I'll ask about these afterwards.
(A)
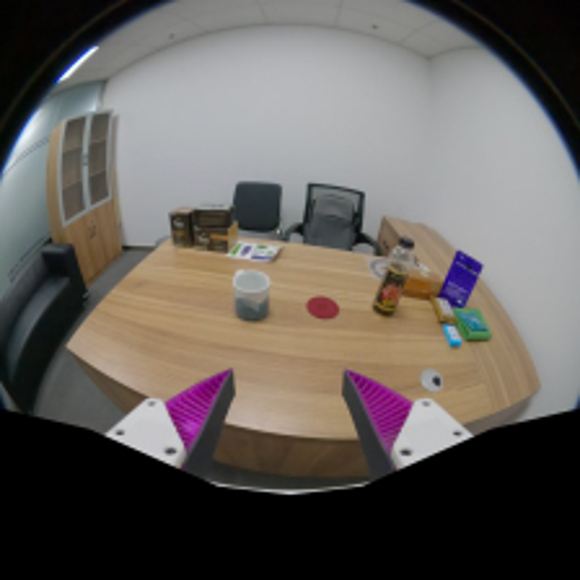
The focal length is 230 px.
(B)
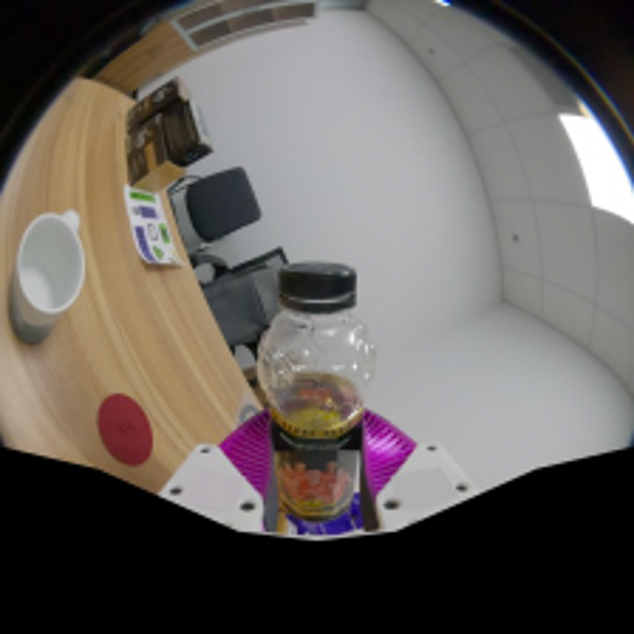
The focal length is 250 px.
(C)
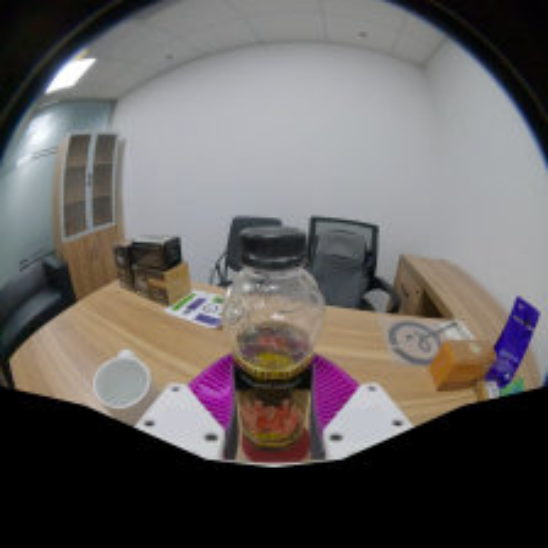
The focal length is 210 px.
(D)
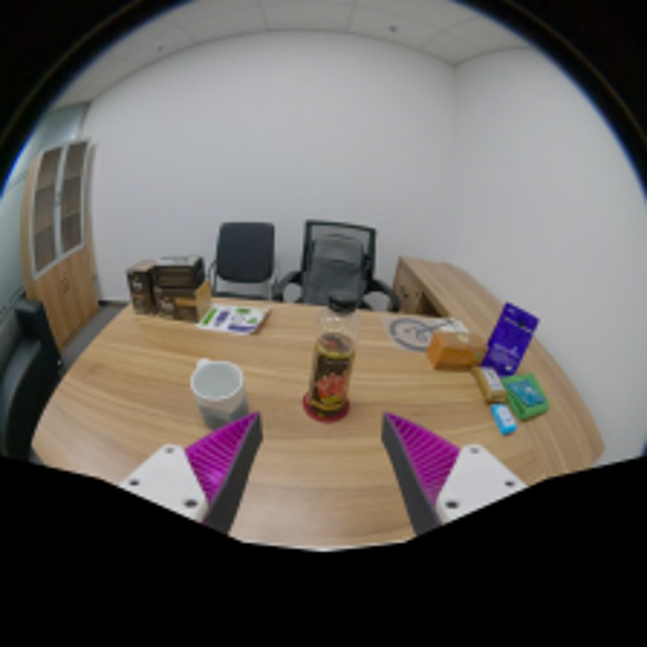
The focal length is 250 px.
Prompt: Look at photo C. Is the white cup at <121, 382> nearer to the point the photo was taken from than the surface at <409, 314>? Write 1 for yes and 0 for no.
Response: 1

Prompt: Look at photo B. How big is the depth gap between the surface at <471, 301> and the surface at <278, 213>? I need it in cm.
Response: My estimate is 29.6 centimeters.

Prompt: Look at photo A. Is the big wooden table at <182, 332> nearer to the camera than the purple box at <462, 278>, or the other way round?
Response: The big wooden table is closest.

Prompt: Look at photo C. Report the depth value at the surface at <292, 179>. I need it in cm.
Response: Roughly 148.0 centimeters from the viewpoint.

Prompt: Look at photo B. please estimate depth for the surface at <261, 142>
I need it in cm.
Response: Roughly 132.7 centimeters from the viewpoint.

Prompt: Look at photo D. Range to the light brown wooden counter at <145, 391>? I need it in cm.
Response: It's 40.6 centimeters away.

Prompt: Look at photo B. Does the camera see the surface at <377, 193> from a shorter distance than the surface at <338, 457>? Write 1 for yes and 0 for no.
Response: 0

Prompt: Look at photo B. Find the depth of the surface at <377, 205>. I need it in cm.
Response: It's about 152.2 centimeters away.

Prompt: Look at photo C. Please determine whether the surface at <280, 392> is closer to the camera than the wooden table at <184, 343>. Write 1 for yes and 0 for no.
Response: 1

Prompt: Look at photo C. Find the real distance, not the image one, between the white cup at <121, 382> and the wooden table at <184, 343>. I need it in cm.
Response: It's about 18.1 centimeters.

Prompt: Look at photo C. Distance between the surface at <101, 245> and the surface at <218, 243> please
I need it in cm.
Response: Roughly 143.5 centimeters.

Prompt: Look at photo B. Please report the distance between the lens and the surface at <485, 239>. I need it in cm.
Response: I'd say 163.6 centimeters.

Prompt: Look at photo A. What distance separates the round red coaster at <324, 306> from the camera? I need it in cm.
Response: That's 61.9 centimeters.

